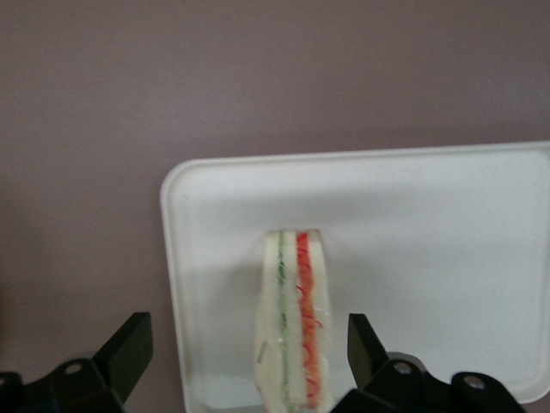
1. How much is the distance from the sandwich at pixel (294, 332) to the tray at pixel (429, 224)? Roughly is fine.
17cm
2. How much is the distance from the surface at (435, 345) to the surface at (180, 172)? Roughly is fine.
30cm
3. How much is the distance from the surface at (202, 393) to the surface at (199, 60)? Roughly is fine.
31cm
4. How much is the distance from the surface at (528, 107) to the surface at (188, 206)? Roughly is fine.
32cm
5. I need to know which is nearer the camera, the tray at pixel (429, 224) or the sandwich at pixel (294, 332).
the sandwich
